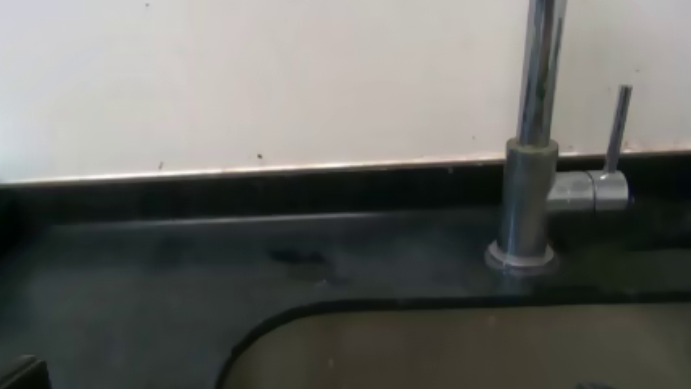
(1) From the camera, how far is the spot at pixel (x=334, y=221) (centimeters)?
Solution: 49.0
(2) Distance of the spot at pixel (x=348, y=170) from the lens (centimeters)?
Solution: 49.5
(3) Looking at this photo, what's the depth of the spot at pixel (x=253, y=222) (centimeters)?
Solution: 48.8
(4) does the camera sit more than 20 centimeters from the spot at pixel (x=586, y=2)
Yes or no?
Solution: Yes.
